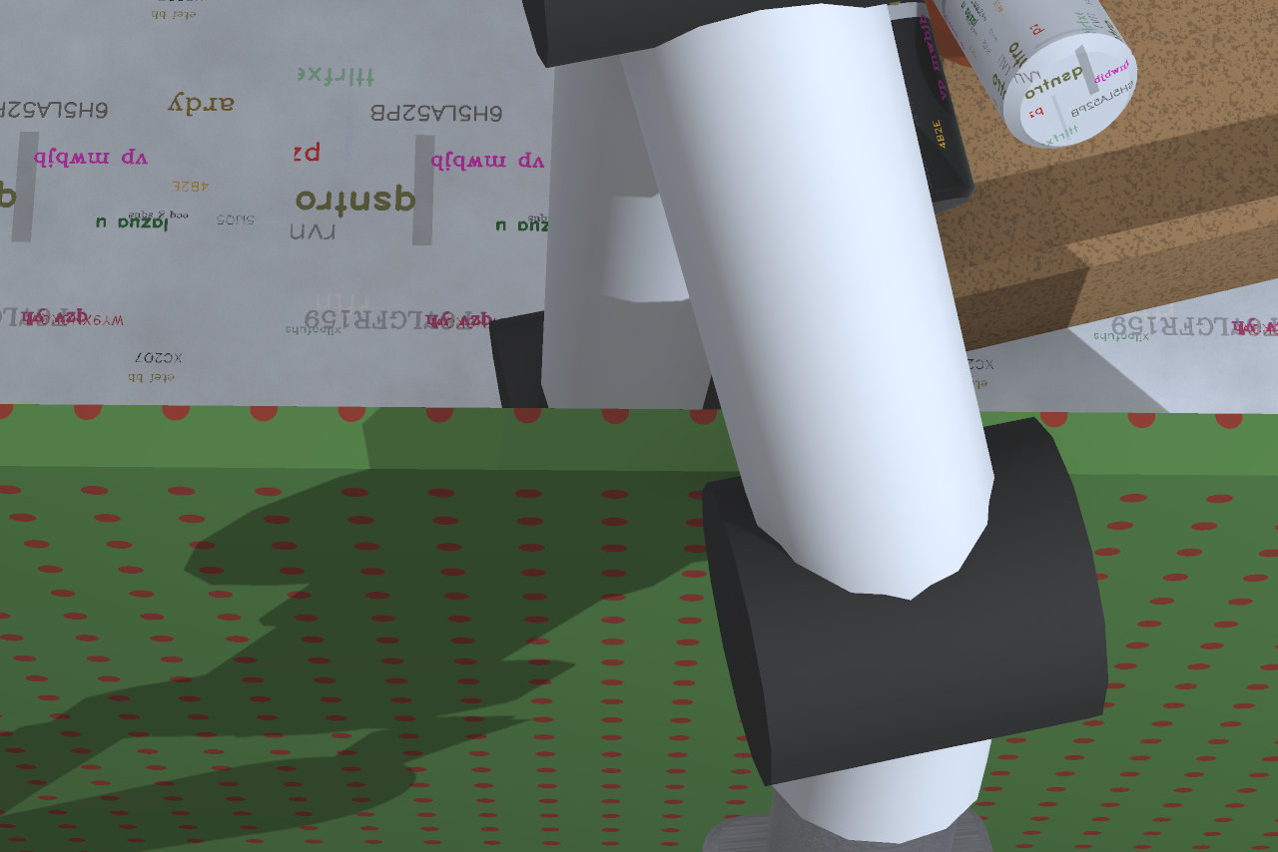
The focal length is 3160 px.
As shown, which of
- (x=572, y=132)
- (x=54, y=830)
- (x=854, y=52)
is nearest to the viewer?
(x=854, y=52)

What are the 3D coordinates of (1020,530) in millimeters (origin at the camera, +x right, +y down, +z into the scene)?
(105, 29, 873)

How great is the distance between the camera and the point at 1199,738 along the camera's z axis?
1249 millimetres

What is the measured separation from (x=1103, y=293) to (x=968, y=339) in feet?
0.22

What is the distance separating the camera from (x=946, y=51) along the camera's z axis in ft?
5.17

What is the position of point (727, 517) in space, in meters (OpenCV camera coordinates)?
(0.025, 0.025, 0.880)

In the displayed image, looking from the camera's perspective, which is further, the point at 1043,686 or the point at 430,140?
the point at 430,140

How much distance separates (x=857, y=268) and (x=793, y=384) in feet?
0.12

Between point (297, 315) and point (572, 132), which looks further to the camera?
point (297, 315)

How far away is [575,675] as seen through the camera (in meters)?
1.17

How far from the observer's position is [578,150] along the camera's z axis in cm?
93.7

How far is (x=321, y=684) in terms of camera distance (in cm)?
118.0

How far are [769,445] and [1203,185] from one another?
766 millimetres

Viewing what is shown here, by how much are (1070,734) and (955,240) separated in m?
0.37

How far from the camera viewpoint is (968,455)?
0.86 meters

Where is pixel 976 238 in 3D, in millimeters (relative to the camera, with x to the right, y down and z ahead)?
(166, -92, 1548)

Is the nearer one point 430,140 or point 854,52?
point 854,52

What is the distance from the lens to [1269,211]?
4.842 ft

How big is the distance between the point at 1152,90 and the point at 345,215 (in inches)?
15.99

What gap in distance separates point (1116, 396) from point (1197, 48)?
0.19 m

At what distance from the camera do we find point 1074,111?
1.46m

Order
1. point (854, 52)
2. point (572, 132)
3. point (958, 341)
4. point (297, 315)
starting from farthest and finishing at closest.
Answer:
point (297, 315) > point (572, 132) > point (958, 341) > point (854, 52)

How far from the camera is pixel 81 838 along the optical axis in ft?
4.66
